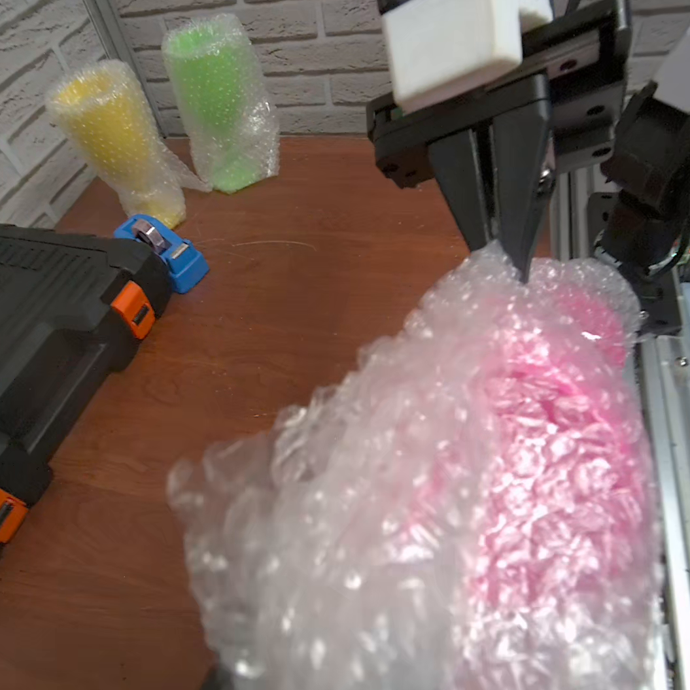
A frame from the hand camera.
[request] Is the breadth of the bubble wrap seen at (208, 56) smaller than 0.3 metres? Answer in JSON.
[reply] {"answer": true}
